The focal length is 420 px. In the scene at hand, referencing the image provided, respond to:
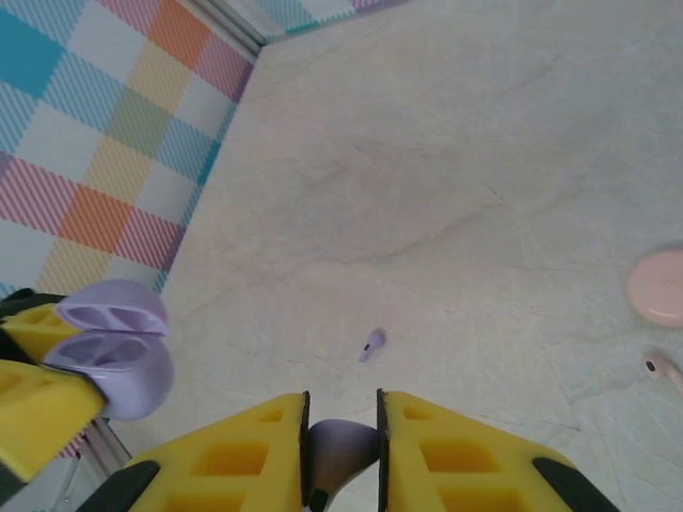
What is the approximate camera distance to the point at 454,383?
0.344 m

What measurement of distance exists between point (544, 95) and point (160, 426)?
612mm

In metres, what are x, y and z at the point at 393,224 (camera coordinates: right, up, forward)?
(0.059, 0.034, 0.438)

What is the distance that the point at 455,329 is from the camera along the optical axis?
0.358m

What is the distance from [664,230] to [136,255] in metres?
0.722

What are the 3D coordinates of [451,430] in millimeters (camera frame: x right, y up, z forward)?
(20, -29, 71)

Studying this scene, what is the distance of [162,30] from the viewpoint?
0.697 metres

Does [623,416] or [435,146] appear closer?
[623,416]

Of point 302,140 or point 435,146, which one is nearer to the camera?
point 435,146

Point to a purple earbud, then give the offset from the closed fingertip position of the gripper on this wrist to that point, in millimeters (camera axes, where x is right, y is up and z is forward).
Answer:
(344,443), offset (0, -5, -3)

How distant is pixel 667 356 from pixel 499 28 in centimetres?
34.9

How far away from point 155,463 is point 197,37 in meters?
0.830

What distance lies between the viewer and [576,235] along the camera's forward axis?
1.054ft

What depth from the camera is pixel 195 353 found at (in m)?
0.583

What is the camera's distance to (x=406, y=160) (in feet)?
1.494

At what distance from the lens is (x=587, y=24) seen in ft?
1.222

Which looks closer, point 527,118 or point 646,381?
point 646,381

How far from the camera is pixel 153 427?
1.935 ft
